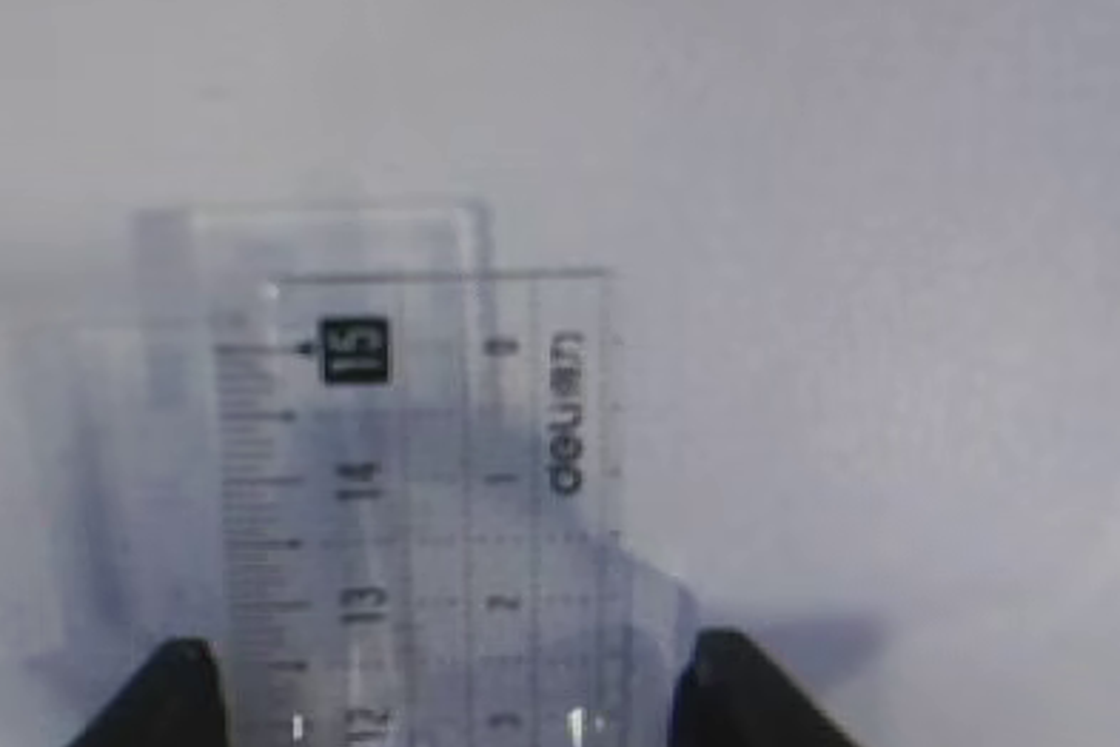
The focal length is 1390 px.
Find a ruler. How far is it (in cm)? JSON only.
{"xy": [423, 548], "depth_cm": 10.9}
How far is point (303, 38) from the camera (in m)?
0.113
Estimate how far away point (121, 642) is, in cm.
12.1
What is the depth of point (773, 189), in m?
0.116
